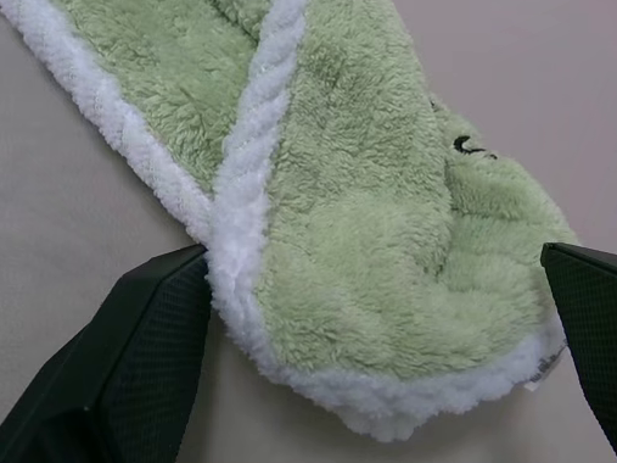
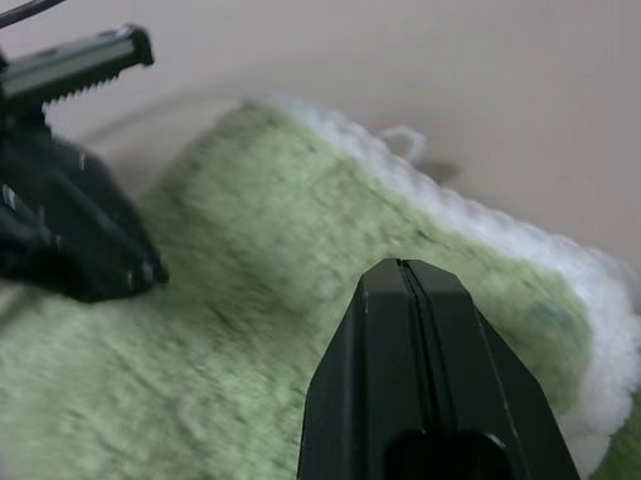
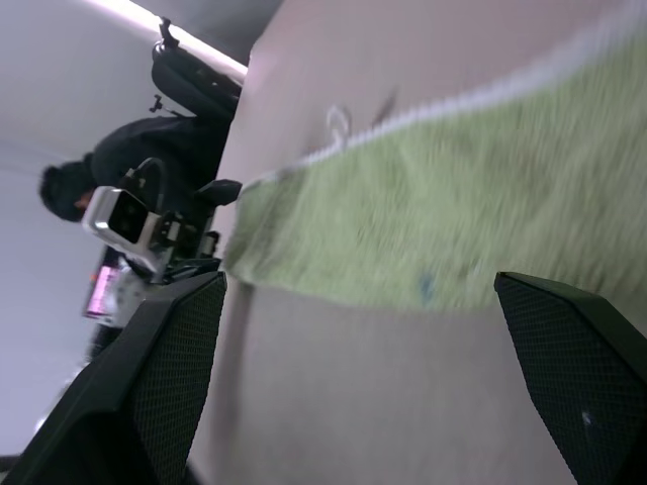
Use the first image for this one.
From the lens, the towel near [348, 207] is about 10cm away.
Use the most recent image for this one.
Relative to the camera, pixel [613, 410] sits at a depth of 6cm.
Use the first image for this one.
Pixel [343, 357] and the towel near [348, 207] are 3cm apart.
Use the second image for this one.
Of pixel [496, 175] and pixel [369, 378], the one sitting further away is pixel [496, 175].
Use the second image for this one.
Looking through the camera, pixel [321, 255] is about 12cm away.
